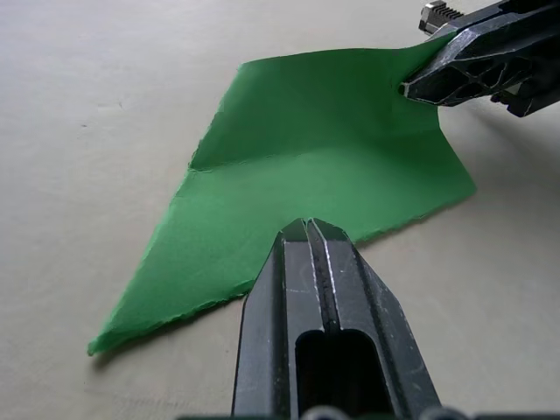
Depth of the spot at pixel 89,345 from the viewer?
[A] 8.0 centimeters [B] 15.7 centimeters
A
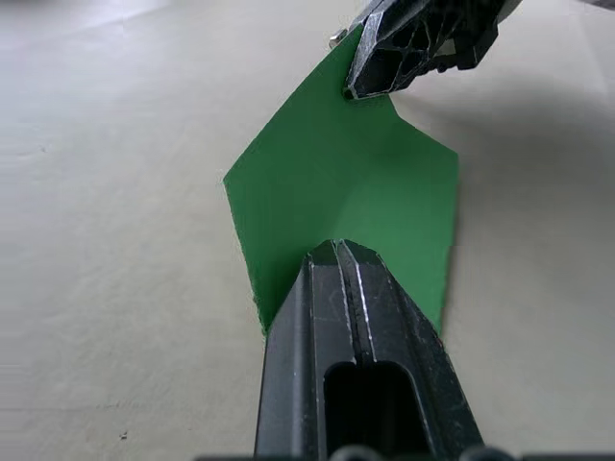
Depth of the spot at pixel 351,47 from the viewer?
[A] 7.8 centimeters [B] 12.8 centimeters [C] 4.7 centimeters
B
